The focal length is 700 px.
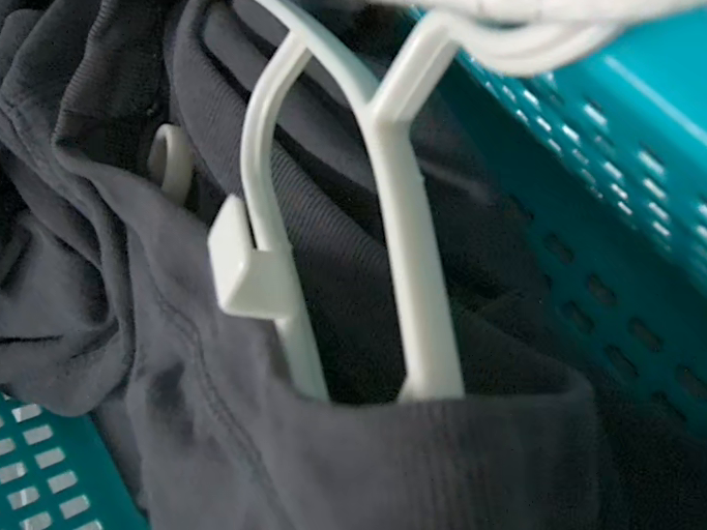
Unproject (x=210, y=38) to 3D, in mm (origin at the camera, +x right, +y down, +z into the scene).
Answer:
(-34, -52, 172)

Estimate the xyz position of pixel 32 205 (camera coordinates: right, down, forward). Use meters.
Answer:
(-0.101, -0.018, 0.229)

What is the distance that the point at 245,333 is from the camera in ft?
0.398

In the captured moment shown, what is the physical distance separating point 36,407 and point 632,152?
0.865 feet

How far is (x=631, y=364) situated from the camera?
0.166m

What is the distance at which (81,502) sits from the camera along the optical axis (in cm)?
27.0

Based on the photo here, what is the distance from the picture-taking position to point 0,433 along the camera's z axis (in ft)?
0.907

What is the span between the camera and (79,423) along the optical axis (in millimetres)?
290

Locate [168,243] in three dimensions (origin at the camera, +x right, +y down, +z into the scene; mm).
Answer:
(-40, -5, 158)

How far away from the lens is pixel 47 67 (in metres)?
0.208

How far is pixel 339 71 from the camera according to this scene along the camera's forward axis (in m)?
0.130

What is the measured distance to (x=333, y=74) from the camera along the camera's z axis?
5.27 inches

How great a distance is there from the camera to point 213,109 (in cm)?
16.8
